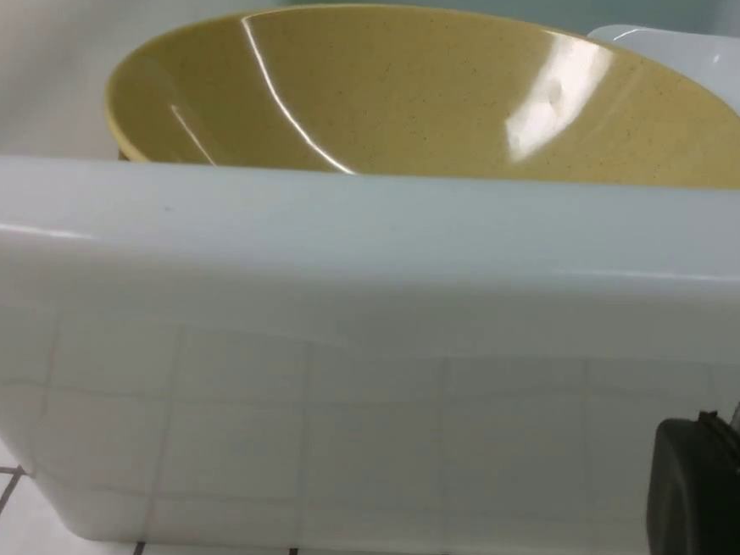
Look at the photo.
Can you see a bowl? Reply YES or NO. YES.
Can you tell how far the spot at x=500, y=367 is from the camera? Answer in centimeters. 16.4 cm.
